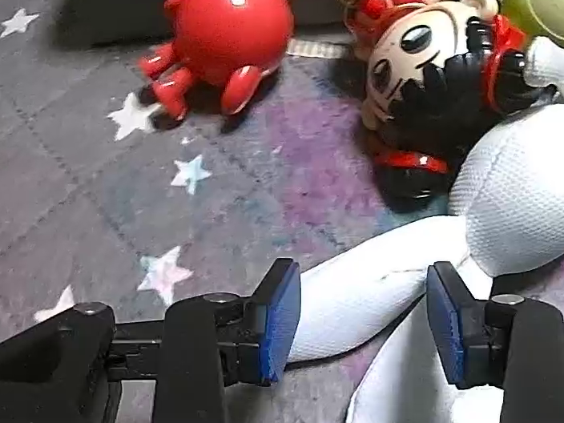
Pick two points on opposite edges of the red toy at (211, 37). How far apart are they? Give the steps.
Actual size ≈ 4.6 cm
Endpoints: (172, 20), (276, 66)
Apparent size = √((276 - 172)² + (66 - 20)²) = 114 px
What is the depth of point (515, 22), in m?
0.237
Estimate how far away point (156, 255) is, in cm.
19.8
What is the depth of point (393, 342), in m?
0.169
